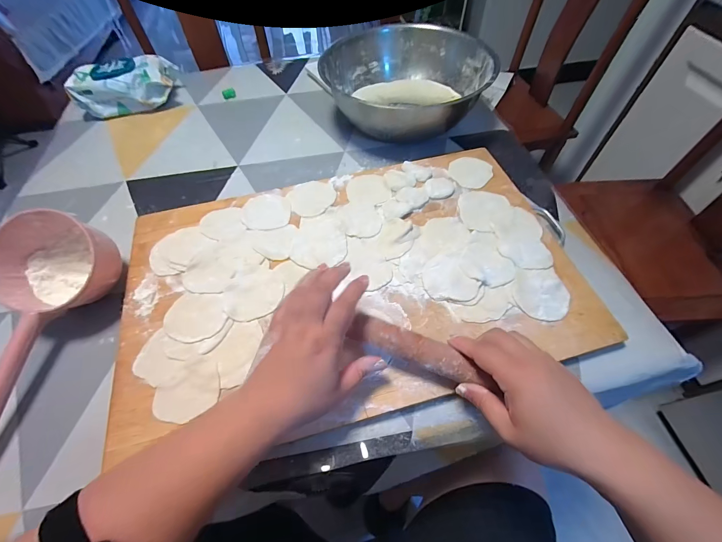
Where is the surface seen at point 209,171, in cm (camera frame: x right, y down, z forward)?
(-26.0, -17.0, 54.9)

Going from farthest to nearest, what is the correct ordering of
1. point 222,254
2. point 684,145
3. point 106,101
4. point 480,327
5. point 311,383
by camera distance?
point 684,145 → point 106,101 → point 222,254 → point 480,327 → point 311,383

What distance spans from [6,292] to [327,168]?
0.44m

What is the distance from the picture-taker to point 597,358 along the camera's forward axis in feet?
1.19

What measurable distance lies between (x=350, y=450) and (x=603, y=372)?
294 millimetres

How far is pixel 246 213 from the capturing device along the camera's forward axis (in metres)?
0.46

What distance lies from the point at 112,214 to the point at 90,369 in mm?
244

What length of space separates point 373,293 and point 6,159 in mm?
2230

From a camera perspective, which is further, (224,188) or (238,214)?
(224,188)

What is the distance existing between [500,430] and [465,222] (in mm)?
272

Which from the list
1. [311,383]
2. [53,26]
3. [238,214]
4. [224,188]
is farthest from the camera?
[53,26]

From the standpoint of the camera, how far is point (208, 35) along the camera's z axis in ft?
3.47

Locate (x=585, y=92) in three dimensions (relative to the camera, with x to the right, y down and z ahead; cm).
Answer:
(71.7, -56.9, 102.5)

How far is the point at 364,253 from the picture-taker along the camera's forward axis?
420 millimetres

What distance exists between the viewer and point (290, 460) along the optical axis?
1.058 ft

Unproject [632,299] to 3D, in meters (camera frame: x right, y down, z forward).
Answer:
(0.346, 0.036, 0.409)

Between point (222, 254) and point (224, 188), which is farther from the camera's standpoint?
point (224, 188)

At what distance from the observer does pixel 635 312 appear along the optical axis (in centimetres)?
39.5

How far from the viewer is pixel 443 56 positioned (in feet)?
2.10

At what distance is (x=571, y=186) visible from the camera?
911 mm

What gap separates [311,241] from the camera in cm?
43.1

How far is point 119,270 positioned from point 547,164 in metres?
1.41

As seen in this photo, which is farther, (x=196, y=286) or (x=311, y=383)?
(x=196, y=286)
